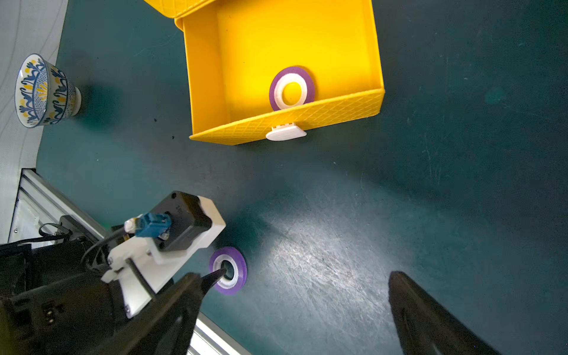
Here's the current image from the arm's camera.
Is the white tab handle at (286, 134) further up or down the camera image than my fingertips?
Up.
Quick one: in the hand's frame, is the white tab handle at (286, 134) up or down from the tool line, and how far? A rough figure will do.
32 millimeters up.
